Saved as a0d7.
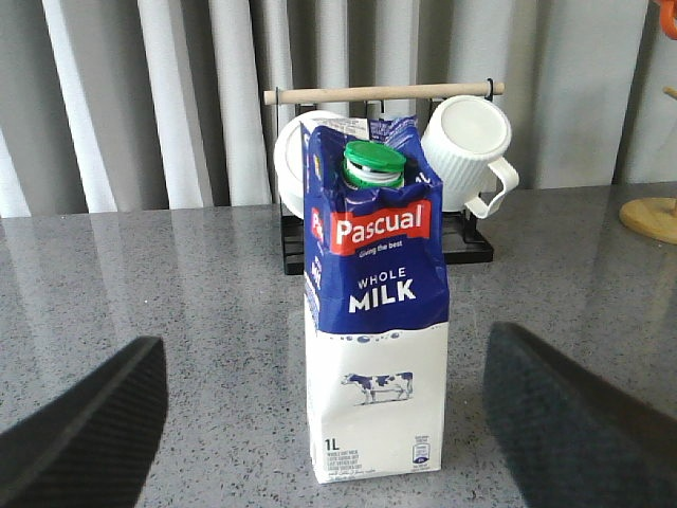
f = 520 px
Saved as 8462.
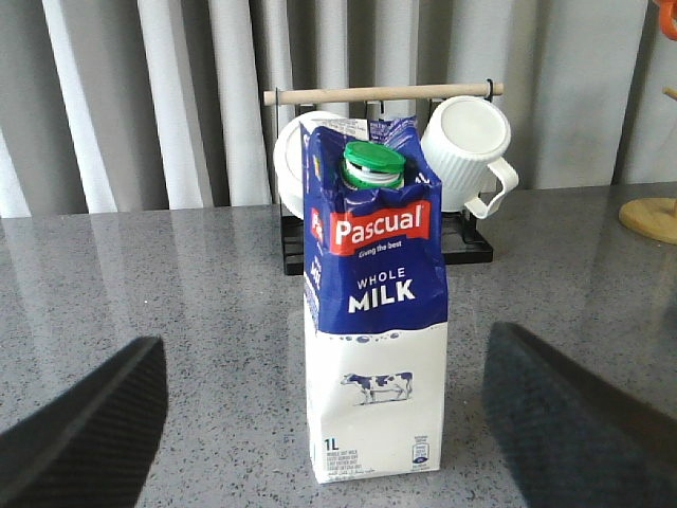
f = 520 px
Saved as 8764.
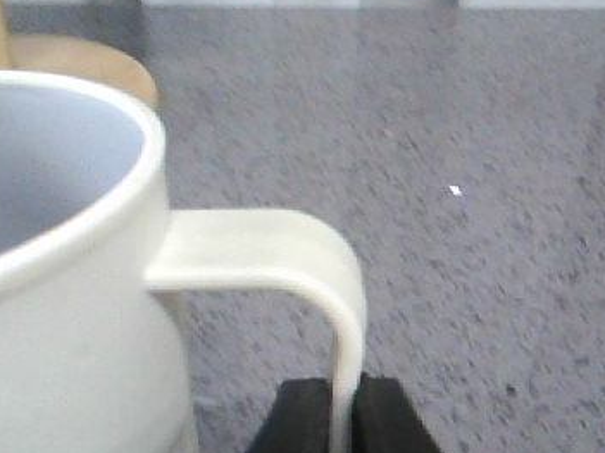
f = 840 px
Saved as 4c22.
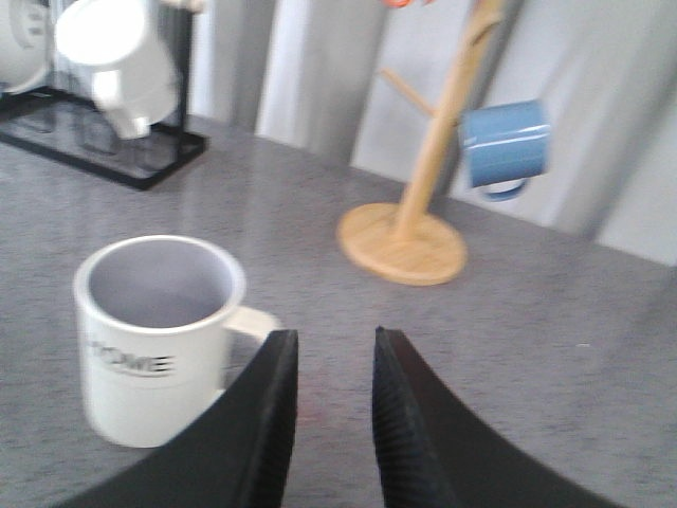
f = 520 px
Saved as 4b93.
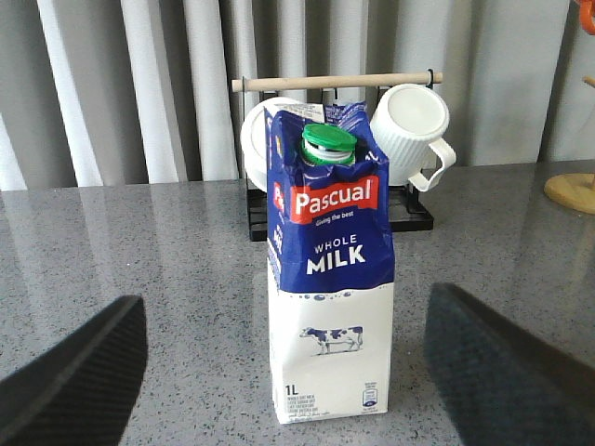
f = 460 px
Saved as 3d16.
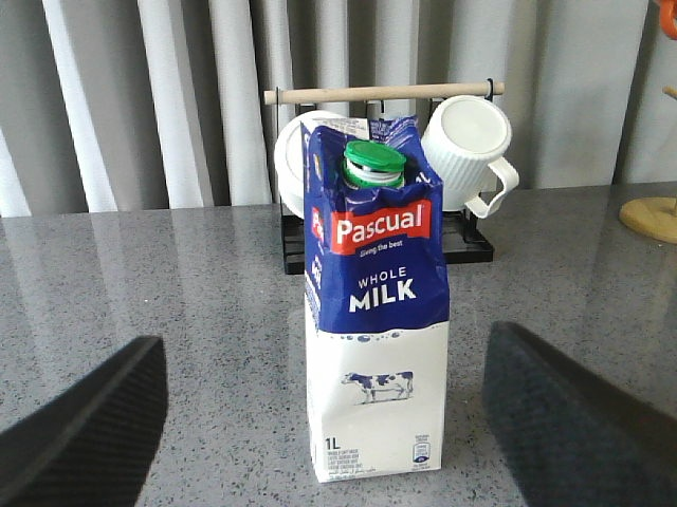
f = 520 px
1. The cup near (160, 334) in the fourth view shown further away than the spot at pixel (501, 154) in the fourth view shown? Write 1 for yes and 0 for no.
0
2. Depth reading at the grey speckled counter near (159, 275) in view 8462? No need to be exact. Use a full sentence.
The distance from the camera to the grey speckled counter near (159, 275) in view 8462 is 54 centimetres.
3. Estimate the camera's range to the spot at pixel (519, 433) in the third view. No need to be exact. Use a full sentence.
From the lens, the spot at pixel (519, 433) in the third view is about 21 centimetres away.
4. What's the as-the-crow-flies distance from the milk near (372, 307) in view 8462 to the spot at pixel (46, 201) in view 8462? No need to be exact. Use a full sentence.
The straight-line distance between the milk near (372, 307) in view 8462 and the spot at pixel (46, 201) in view 8462 is 62 centimetres.
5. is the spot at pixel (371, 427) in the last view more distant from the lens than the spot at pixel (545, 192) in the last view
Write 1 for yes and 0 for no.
0
